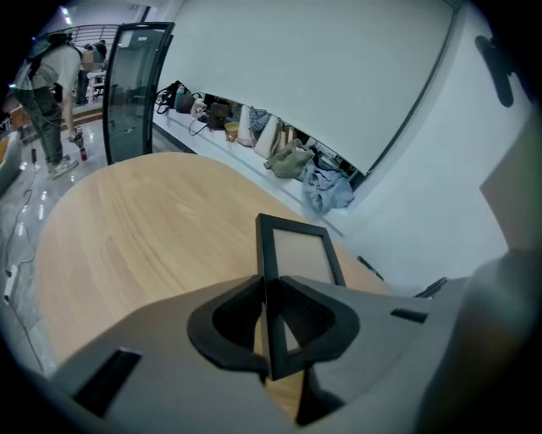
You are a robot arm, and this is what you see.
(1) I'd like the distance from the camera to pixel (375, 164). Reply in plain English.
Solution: Pixel (375, 164) appears at a camera distance of 64 cm.
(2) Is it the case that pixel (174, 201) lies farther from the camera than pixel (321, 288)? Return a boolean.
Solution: True
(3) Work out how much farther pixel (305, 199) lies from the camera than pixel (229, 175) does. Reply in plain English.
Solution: Behind pixel (229, 175), at a greater camera distance, sits pixel (305, 199), by 37 cm.
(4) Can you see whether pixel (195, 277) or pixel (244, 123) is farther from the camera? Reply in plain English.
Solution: Of the pair pixel (195, 277) and pixel (244, 123), the one farther out is pixel (244, 123).
